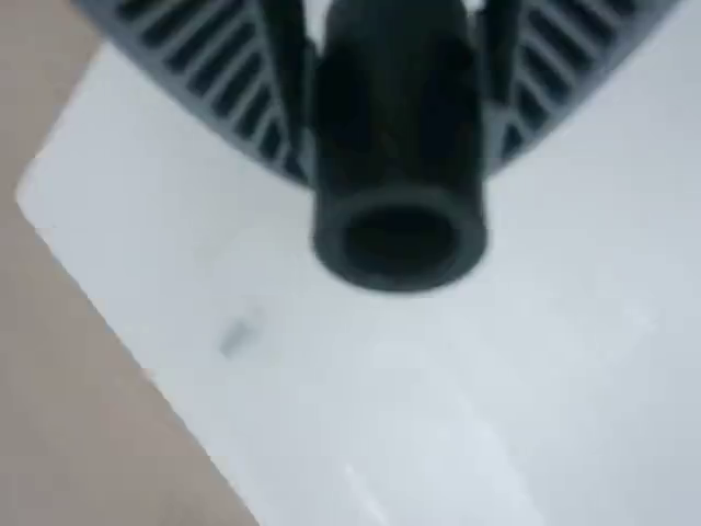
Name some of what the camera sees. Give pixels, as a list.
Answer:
- black sleeve (397, 144)

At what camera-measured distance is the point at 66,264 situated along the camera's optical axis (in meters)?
0.293

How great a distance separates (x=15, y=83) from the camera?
31.3 cm

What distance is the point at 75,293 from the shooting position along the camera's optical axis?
0.294 meters

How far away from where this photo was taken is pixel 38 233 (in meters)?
0.296

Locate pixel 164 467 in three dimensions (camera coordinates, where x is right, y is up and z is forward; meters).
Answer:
(-0.102, -0.121, 0.285)

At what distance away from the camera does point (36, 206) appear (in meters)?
0.296

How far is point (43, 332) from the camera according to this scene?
28.4 centimetres

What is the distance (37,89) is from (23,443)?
21.3 cm

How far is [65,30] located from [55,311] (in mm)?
187

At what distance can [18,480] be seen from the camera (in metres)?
0.263

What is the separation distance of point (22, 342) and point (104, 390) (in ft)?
0.171

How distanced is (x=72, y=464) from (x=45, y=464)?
0.014 metres

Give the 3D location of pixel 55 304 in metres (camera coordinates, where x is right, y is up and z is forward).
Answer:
(-0.167, -0.028, 0.289)

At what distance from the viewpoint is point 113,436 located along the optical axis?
0.281 m
